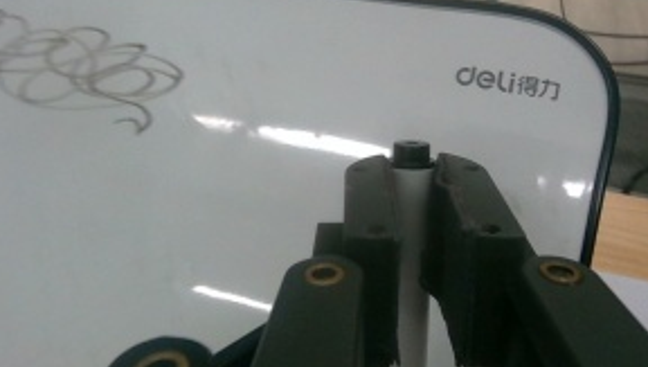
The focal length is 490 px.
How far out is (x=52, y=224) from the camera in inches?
7.15

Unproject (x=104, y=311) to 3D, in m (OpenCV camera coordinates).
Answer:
(-0.073, 0.043, 0.173)

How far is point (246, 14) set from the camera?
16.6 centimetres

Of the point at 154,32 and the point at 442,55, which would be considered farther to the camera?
the point at 154,32

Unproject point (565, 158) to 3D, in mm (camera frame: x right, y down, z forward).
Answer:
(69, -7, 133)

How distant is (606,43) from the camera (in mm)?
1627

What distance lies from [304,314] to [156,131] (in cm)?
12.6

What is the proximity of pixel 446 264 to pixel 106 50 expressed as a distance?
5.87 inches

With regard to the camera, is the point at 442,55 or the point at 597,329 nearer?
the point at 597,329

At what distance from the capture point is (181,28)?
173 mm

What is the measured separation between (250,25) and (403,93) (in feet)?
0.189

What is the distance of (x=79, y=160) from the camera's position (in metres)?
0.180

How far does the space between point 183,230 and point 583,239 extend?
0.405ft

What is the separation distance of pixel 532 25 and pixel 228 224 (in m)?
0.112

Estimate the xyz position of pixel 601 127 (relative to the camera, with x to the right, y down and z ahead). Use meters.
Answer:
(0.079, -0.016, 0.131)

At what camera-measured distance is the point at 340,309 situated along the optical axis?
0.064 meters

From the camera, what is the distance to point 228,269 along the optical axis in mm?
161

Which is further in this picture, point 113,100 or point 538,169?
point 113,100

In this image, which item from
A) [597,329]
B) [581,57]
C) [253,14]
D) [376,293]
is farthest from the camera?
[253,14]

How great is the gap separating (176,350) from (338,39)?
0.385 ft

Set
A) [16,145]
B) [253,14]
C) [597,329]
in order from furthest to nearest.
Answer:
[16,145] > [253,14] > [597,329]

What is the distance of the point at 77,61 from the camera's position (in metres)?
0.184

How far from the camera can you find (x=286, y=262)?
155mm
